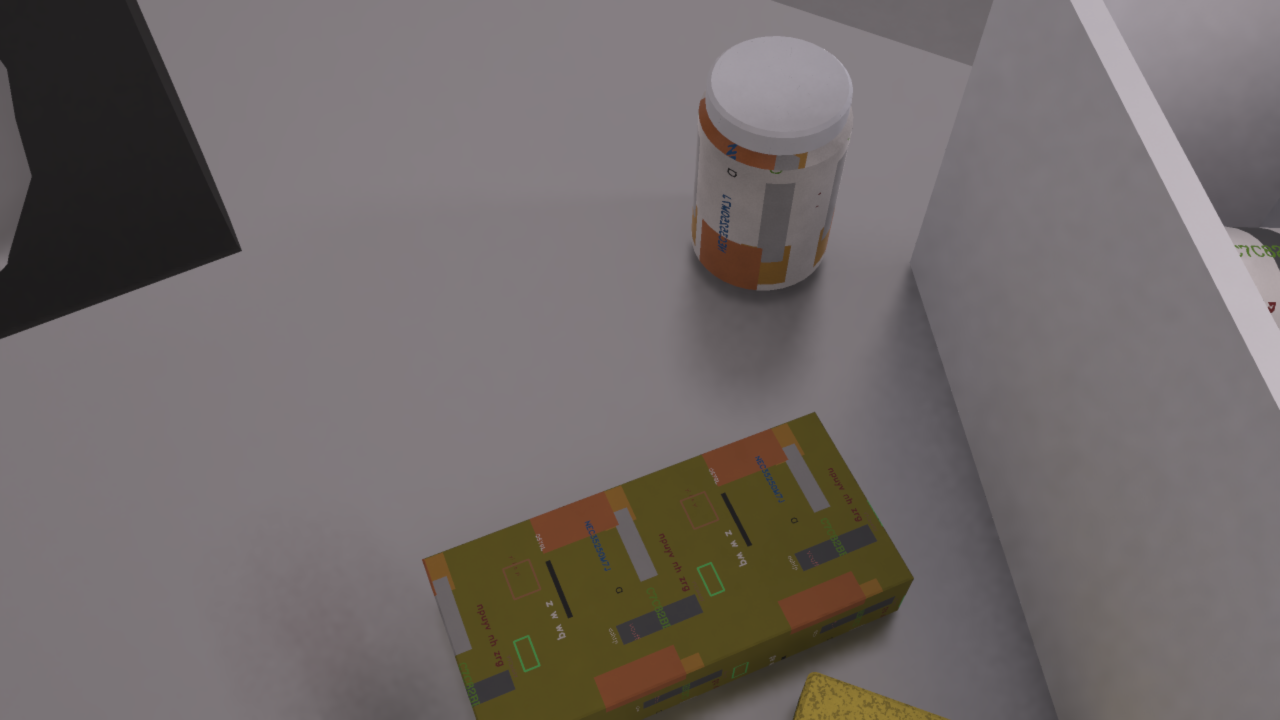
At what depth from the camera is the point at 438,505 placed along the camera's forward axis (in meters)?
0.54

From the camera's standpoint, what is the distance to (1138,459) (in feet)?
1.28

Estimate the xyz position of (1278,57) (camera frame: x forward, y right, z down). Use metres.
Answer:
(0.507, 0.288, -0.136)

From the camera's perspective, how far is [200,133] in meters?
0.68

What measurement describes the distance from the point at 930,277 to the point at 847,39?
21.1 centimetres

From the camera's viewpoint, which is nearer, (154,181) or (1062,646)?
(154,181)

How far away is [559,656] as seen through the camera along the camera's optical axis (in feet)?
1.50

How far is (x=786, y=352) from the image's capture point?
1.928 ft

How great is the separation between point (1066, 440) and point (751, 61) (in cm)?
22.9

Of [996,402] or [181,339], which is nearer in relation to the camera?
[996,402]

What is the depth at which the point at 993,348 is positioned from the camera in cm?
51.3

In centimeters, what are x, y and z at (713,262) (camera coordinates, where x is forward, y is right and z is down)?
(60.1, 3.9, -5.2)

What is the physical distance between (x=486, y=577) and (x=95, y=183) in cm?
33.9

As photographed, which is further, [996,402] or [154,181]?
[996,402]

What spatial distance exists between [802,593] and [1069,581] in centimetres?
10.8

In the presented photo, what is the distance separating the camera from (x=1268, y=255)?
17.22 inches

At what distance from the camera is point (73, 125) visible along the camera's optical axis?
0.15 meters
